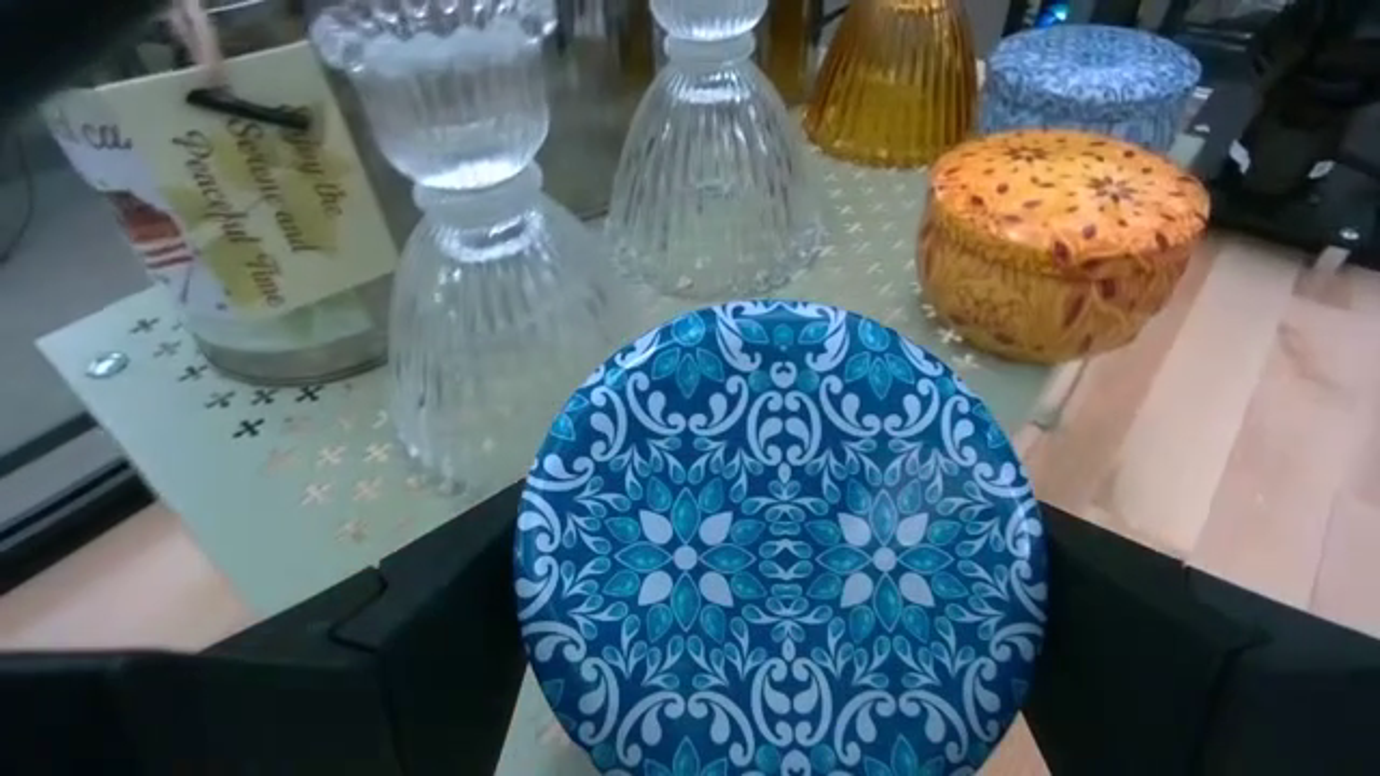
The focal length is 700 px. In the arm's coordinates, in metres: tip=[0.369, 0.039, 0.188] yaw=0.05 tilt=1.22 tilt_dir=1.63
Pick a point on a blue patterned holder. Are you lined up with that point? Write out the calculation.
Blue patterned holder: pixel (781, 535)
Going straight down, the gripper lands at: (758, 516)
Gap right in the picture ≈ 0.001 m
Gap up in the picture ≈ -0.019 m
Picture right, in the arm's axes = (cos(yaw), sin(yaw)) = (cos(0.05), sin(0.05)) = (0.999, 0.050)
Picture up, in the arm's axes = (-sin(yaw), cos(yaw)) = (-0.050, 0.999)
Move = gap right × picture right + gap up × picture up = 0.001 × (0.999, 0.050) + (-0.019) × (-0.050, 0.999) = (0.002, -0.019) m
Target = tip + move = (0.369, 0.039) + (0.002, -0.019) = (0.371, 0.020) m
Distance to move = √(0.002² + (-0.019)²) = 0.019 m
Lined up (within 0.02 m)? 0.019 < 0.02, so yes
